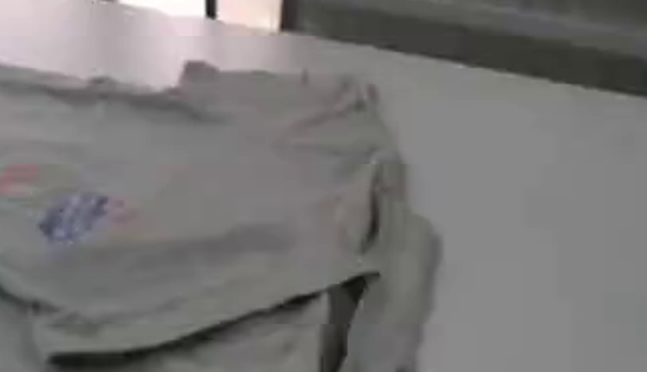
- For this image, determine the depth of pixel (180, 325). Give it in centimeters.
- 31.7 centimeters
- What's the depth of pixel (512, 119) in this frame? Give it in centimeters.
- 60.7 centimeters
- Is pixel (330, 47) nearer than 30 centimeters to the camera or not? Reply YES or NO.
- NO
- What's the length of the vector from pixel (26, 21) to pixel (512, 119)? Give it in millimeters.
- 519 millimeters
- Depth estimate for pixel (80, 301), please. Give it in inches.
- 13.0 inches
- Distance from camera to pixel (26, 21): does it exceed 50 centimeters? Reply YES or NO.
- YES
